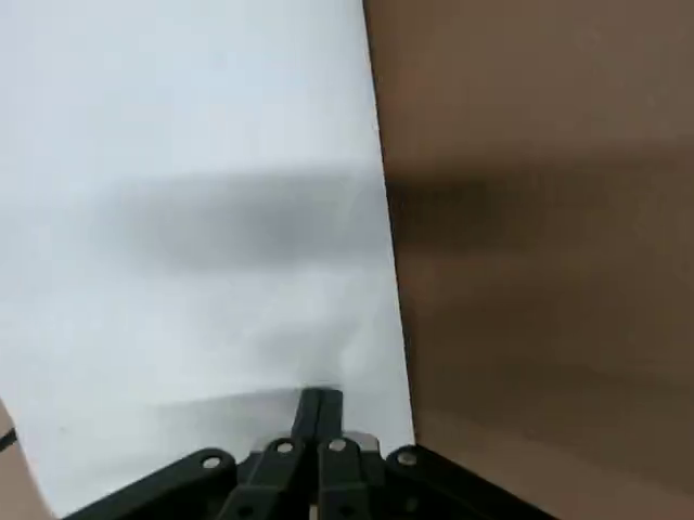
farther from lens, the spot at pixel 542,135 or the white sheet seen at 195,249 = The white sheet seen at 195,249
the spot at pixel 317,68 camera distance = 5 inches
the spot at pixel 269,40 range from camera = 5 inches
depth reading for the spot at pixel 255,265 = 6 inches
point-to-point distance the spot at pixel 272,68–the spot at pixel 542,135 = 3 inches
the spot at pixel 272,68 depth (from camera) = 5 inches
